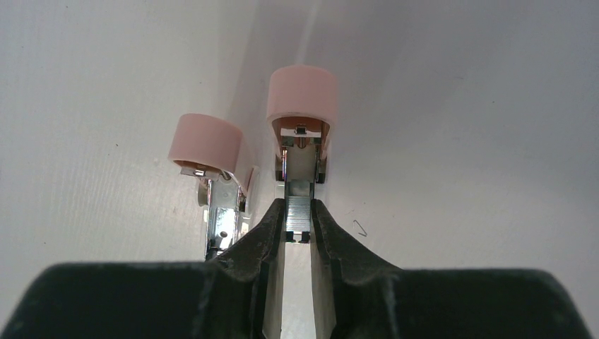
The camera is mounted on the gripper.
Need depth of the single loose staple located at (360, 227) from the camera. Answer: 17.7 cm
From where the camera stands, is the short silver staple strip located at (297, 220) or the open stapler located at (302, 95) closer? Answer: The open stapler
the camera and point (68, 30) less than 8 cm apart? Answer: Nope
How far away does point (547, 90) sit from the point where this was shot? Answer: 15.0 cm
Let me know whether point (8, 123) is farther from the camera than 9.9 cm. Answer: Yep
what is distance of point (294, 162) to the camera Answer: 14.4 cm
